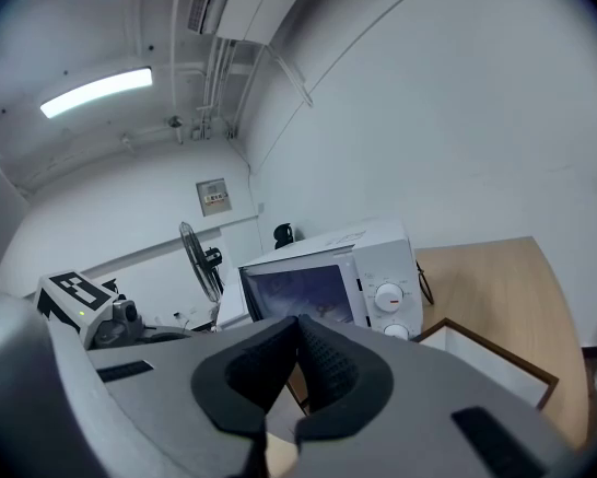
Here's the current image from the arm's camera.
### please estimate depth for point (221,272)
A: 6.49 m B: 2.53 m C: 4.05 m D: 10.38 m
B

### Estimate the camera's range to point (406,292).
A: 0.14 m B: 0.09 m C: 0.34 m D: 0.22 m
D

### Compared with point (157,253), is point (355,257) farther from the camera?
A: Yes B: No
B

